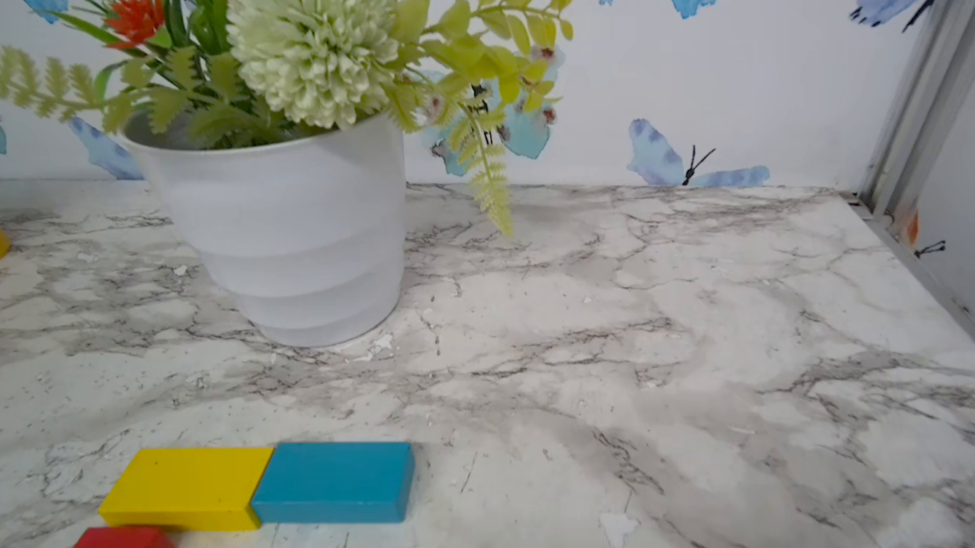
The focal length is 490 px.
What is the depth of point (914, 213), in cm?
42.5
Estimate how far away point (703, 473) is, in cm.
22.2
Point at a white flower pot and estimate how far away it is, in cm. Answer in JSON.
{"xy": [290, 214], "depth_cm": 21.9}
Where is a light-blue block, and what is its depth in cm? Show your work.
Pixel: (328, 483)
Edges: (259, 482), (411, 482)
Apparent size = 411 - 259 = 152 px
True size ≈ 6.3 cm
Distance = focal length * true size / apparent size = 490 * 6.3 / 152 = 20.3 cm
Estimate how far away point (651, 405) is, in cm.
25.1
